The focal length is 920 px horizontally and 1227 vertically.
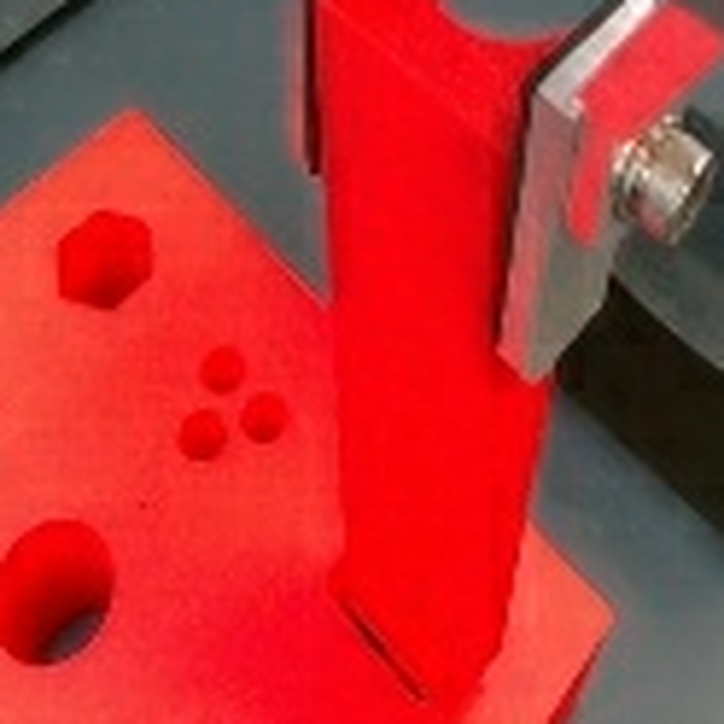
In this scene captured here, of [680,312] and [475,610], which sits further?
[680,312]

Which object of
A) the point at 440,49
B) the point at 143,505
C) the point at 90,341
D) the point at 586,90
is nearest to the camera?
the point at 586,90

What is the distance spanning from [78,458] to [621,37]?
0.213m

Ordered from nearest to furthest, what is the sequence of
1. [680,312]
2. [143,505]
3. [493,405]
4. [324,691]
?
1. [493,405]
2. [324,691]
3. [143,505]
4. [680,312]

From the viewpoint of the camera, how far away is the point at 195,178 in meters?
0.335

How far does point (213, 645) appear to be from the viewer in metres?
0.256

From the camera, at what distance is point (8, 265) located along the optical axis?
315 millimetres

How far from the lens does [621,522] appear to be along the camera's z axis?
0.332 m

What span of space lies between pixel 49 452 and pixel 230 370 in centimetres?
6.1

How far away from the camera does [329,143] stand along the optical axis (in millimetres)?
150

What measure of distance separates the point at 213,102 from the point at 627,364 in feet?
0.691

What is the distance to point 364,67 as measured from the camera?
135 millimetres

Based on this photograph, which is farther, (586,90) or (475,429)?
(475,429)

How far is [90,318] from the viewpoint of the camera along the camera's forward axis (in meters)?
0.306

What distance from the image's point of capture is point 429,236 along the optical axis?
0.469ft

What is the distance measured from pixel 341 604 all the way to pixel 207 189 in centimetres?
13.0

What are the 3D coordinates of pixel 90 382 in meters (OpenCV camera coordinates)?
(-0.087, 0.005, 0.295)

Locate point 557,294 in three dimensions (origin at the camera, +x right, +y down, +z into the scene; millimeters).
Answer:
(28, -7, 129)

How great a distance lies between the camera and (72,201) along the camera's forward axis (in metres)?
0.328

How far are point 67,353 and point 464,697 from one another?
15.2 centimetres

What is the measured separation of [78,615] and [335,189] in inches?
7.47

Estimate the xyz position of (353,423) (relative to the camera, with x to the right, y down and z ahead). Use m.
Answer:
(-0.002, 0.010, 0.189)

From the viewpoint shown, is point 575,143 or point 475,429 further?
point 475,429
